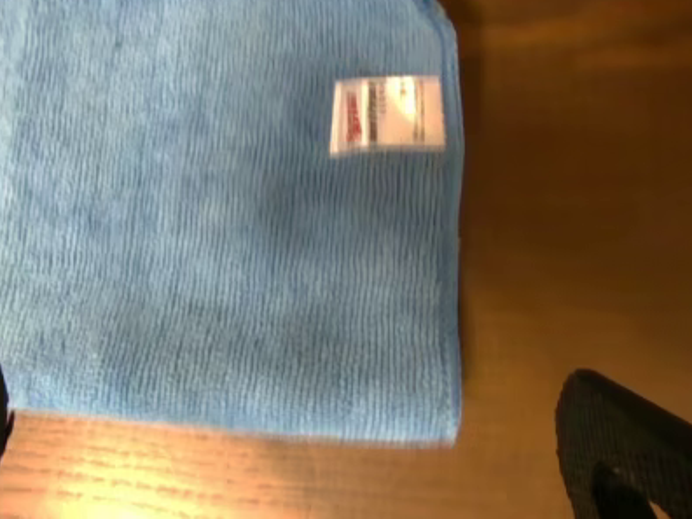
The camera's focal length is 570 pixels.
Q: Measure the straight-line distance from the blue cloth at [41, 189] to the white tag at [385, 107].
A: 11cm
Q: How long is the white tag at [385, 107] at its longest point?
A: 3cm
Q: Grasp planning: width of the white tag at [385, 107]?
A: 2cm
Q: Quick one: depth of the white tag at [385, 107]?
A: 16cm
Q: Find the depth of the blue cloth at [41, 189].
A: 18cm
